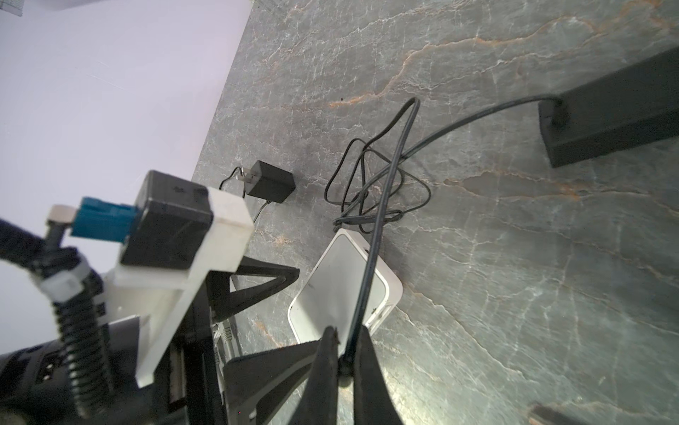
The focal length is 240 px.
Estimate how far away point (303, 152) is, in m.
0.304
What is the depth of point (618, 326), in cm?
11.4
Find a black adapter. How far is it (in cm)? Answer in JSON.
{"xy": [270, 182], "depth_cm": 27.6}
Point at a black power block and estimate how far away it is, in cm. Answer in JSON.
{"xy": [619, 112], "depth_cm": 11.0}
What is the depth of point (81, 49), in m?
0.440
